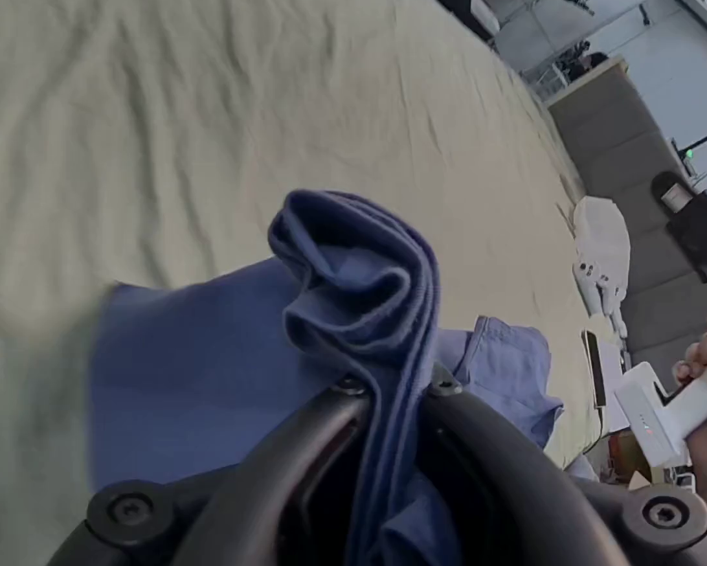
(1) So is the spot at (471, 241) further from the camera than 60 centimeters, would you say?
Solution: no
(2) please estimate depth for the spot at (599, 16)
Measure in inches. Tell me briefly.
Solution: The estimated depth of the spot at (599, 16) from the camera is 72.6 inches.
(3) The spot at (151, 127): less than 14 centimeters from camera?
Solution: no
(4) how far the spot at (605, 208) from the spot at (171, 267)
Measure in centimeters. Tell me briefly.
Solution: From the spot at (605, 208) to the spot at (171, 267) it is 100.5 centimeters.
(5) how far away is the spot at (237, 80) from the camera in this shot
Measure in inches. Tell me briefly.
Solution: The estimated depth of the spot at (237, 80) from the camera is 11.5 inches.
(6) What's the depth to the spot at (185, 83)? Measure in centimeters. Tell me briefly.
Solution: The spot at (185, 83) sits 25.5 centimeters from the camera.
